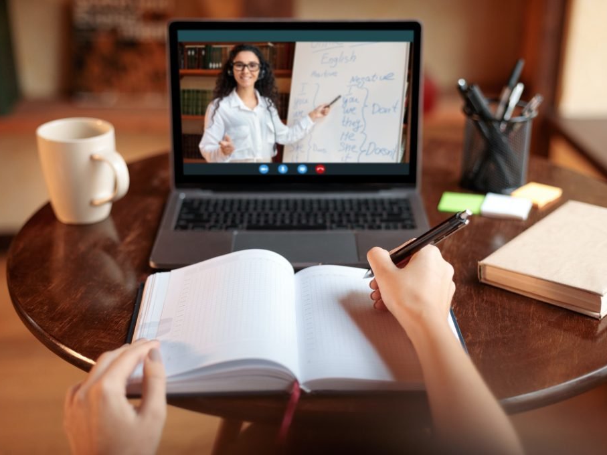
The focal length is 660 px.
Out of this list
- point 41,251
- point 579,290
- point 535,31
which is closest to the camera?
point 579,290

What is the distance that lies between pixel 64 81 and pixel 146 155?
36 centimetres

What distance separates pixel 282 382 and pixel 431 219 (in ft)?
1.59

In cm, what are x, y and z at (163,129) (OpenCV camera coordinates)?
(-43, -30, 204)

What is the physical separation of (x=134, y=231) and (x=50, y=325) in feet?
0.88

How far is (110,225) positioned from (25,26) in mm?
1405

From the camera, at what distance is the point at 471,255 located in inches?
37.6

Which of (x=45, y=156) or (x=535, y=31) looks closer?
(x=45, y=156)

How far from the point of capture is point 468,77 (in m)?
2.24

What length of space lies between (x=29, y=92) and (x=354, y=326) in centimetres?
184

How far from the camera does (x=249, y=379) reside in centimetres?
68

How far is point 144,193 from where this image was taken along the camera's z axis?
118 centimetres

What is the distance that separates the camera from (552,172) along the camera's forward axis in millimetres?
1266

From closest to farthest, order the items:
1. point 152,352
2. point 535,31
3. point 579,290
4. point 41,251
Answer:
point 152,352 < point 579,290 < point 41,251 < point 535,31

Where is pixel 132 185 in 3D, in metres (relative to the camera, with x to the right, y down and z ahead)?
(-0.31, -0.08, 1.21)

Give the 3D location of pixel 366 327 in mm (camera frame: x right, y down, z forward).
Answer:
(70, 112, 740)

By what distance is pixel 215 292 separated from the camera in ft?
2.56

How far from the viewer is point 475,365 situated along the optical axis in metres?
0.71

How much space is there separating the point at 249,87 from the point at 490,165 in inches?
17.0

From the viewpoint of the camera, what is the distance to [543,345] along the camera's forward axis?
748mm

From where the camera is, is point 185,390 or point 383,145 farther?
point 383,145

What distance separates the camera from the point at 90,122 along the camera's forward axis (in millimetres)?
1116
